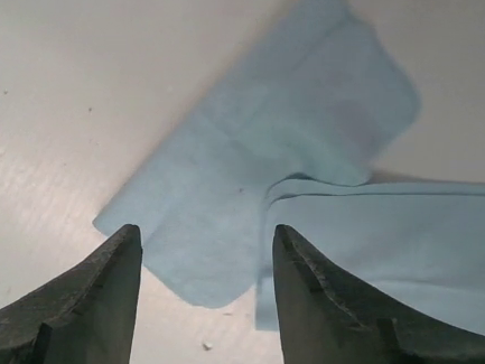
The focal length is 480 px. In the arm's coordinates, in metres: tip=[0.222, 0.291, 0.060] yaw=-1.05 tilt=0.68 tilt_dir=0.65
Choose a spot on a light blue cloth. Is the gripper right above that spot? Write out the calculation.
Light blue cloth: pixel (308, 108)
Spot straight below the gripper: (220, 191)
Gap right in the image ≈ 0.035 m
Gap up in the image ≈ 0.034 m
Image right, in the arm's axes = (cos(yaw), sin(yaw)) = (cos(-1.05), sin(-1.05)) = (0.498, -0.867)
Image up, in the arm's axes = (-sin(yaw), cos(yaw)) = (0.867, 0.498)
Move = gap right × image right + gap up × image up = 0.035 × (0.498, -0.867) + 0.034 × (0.867, 0.498) = (0.047, -0.013) m
Goal = tip + move = (0.222, 0.291) + (0.047, -0.013) = (0.269, 0.278) m
Length of the move = √(0.047² + (-0.013)²) = 0.049 m
Lined up (within 0.02 m)? 0.049 ≥ 0.02, so no
